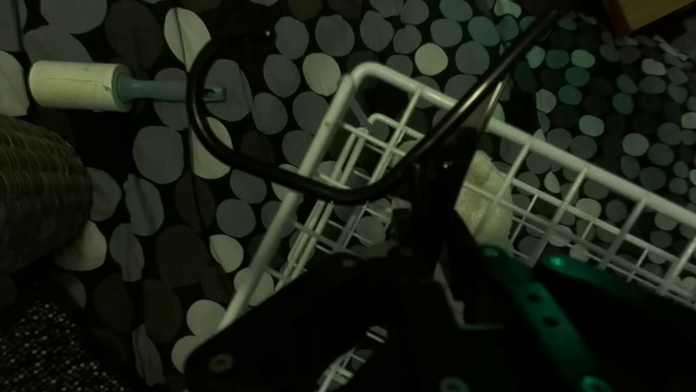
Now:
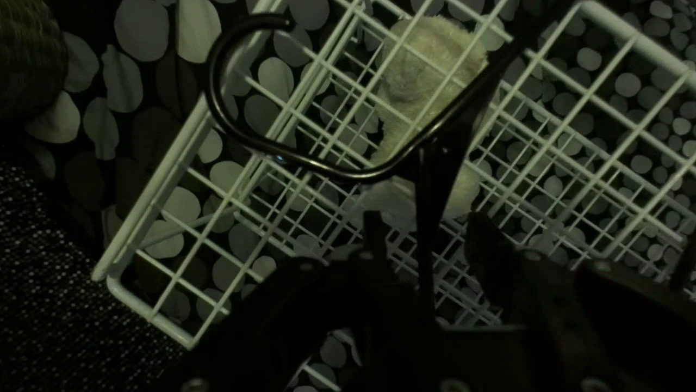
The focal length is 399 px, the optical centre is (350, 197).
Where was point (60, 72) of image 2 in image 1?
[85, 204]
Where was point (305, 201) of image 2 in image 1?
hidden
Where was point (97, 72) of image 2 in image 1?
[119, 199]
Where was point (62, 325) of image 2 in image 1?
out of view
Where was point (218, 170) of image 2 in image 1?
[241, 277]
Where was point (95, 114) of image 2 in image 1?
[121, 240]
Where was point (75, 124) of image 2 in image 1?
[102, 251]
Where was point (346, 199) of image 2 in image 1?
hidden
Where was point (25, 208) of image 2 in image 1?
[59, 344]
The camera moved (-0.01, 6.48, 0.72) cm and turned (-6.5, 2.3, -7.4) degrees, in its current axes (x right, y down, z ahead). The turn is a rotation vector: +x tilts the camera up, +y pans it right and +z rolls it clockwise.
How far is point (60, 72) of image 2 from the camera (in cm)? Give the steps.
Match in image 1: (85, 204)
Lens distortion: small
Corrected for the turn = (85, 204) rotated by (6.5, -2.3, 7.4) degrees = (63, 122)
Shift in y = 122 - 72 = 50 px
Pixels from centre = 122 - 197 = -75 px
Depth = (focal length * move down - pixels from centre * move ahead) / shift = (399 * 6.48 - (-75) * 0.72) / 50 = (2585.52 - (-54)) / 50 = 2639.52 / 50 = 52.8 cm
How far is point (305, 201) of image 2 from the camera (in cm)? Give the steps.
Match in image 1: hidden, so can't triangulate
Depth ~ 54.6 cm
